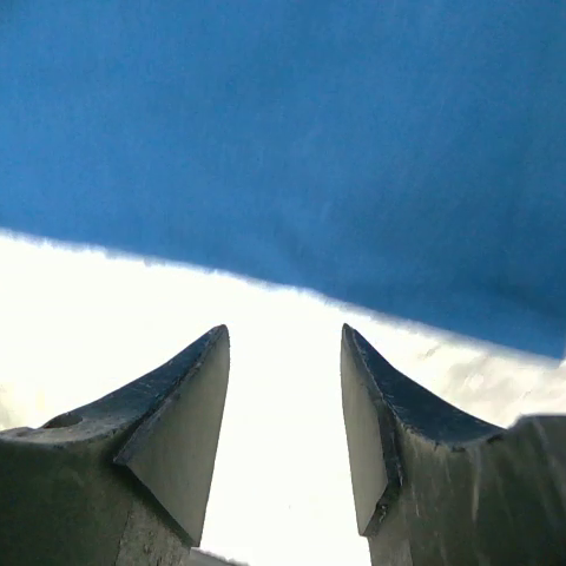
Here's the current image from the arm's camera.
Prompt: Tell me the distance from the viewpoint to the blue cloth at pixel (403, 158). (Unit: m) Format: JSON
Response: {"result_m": 0.167}

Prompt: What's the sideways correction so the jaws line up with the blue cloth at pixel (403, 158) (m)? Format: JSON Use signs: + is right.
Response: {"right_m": 0.042}

